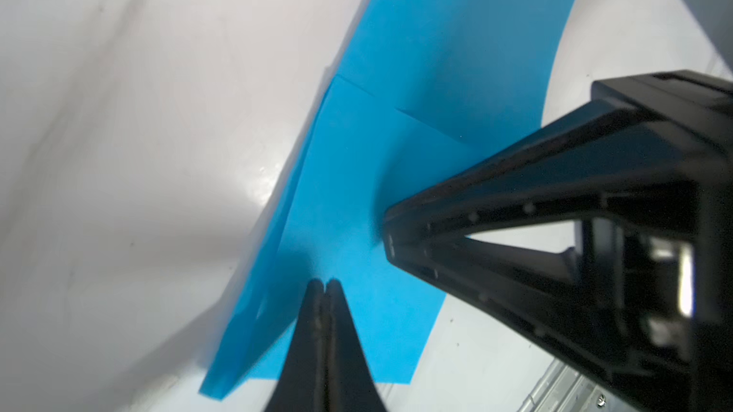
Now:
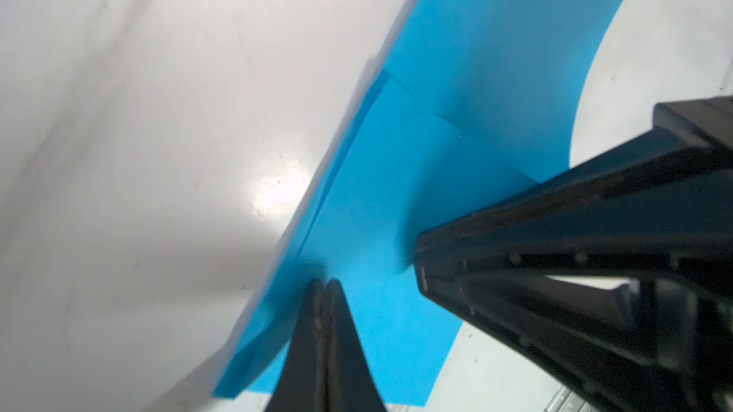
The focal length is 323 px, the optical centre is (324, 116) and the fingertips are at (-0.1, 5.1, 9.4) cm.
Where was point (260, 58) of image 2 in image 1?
[242, 57]
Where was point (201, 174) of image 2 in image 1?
[190, 162]
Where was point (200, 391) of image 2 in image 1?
[186, 354]
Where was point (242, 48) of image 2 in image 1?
[226, 48]
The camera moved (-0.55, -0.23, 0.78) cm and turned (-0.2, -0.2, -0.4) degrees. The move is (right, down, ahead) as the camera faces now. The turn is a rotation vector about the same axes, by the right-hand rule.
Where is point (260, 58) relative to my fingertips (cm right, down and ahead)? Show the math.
Match in image 1: (242, 57)
Lens distortion: small
Corrected for the turn = (242, 57) rotated by (0.2, 0.2, 0.4) degrees = (244, 55)
Shift in x = 244 - 260 = -16 px
Pixels from centre = 244 - 324 = -80 px
Depth = (focal length * move right - pixels from centre * move ahead) / shift = (323 * (-0.55) - (-80) * 0.78) / (-16) = (-177.65 - (-62.4)) / (-16) = -115.25 / (-16) = 7.2 cm
Right of the camera = (x - centre x) * depth / focal length = (260 - 324) * 7.2 / 323 = -1.4 cm
Down from the camera = (y - centre y) * depth / focal length = (58 - 116) * 7.2 / 323 = -1.3 cm
Offset = (right, down, depth) - fingertips = (-1.4, -1.3, 7.2) - (-0.1, 5.1, 9.4) = (-1.3, -6.4, -2.2) cm
Would closing now pinch that exact spot? no
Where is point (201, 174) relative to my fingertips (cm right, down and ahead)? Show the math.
Match in image 1: (190, 162)
Lens distortion: small
Corrected for the turn = (190, 162) rotated by (0.2, 0.2, 0.4) degrees = (191, 160)
Shift in y = 160 - 174 = -14 px
Pixels from centre = 160 - 116 = 44 px
Depth = (focal length * move down - pixels from centre * move ahead) / shift = (323 * (-0.23) - 44 * 0.78) / (-14) = (-74.29 - 34.32) / (-14) = -108.61 / (-14) = 7.8 cm
Right of the camera = (x - centre x) * depth / focal length = (201 - 324) * 7.8 / 323 = -3.0 cm
Down from the camera = (y - centre y) * depth / focal length = (174 - 116) * 7.8 / 323 = 1.4 cm
Offset = (right, down, depth) - fingertips = (-3.0, 1.4, 7.8) - (-0.1, 5.1, 9.4) = (-2.9, -3.7, -1.6) cm
Would closing now pinch that exact spot? no
